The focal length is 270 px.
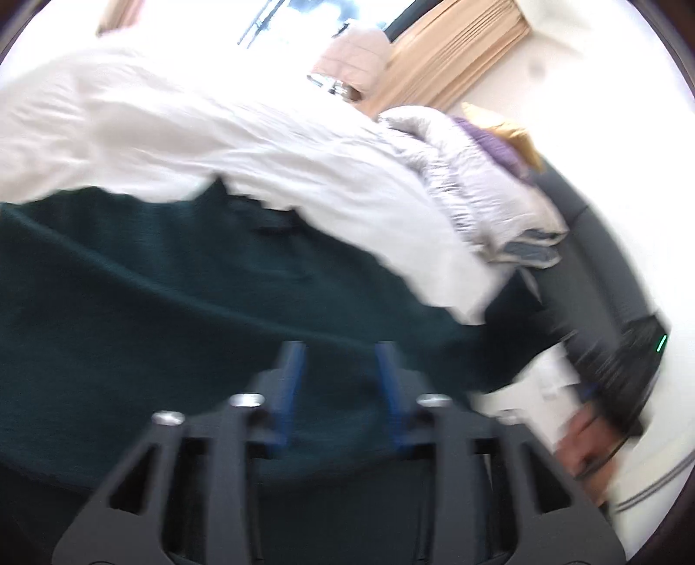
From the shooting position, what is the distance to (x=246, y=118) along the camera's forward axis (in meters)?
0.444

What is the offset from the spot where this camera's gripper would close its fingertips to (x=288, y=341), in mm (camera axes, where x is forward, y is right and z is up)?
(86, -43, -15)

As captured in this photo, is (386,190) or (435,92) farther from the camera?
(435,92)

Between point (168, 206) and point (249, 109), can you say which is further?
point (249, 109)

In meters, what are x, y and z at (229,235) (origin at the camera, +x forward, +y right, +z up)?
(0.246, -0.108, 0.045)

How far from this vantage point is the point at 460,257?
2.790 ft

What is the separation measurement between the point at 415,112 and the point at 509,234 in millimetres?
841

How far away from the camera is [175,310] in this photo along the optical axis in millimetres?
164

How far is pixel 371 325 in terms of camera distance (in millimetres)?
317

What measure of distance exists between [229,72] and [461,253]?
975mm

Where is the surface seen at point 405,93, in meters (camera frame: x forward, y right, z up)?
(2.244, 0.680, 1.941)

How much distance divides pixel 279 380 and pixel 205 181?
11.09 inches

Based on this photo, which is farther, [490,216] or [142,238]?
[490,216]

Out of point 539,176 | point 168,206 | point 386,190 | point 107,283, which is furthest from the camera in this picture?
point 539,176

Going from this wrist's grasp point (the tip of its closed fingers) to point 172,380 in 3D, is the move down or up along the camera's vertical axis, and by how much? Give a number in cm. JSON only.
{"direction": "down", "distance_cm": 3.0}

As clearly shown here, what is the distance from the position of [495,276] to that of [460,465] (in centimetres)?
129.8

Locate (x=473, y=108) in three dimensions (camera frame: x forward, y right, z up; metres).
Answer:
(1.273, 0.829, 1.074)

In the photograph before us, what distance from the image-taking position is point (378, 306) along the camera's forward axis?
34.8cm

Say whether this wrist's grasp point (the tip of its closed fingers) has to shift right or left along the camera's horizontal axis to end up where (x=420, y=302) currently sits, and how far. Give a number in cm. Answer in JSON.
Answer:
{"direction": "right", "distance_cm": 13.0}

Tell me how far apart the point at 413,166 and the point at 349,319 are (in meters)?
1.225

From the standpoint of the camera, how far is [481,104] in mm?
2213

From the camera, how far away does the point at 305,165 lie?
1.562 ft

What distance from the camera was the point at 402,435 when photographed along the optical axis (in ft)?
0.222

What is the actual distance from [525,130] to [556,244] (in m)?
0.807

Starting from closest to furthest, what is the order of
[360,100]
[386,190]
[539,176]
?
1. [386,190]
2. [539,176]
3. [360,100]

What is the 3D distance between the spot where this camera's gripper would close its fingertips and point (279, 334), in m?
0.098

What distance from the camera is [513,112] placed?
6.430ft
